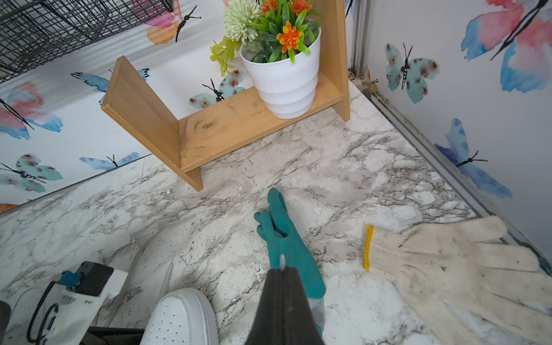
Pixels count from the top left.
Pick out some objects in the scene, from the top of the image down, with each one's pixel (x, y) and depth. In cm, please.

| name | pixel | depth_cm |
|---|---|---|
| potted artificial flower | [279, 47] | 27.1 |
| wooden shelf | [207, 135] | 39.9 |
| teal rubber glove | [281, 236] | 30.3 |
| white cotton glove | [431, 266] | 26.2 |
| white perforated shoe | [185, 316] | 25.6 |

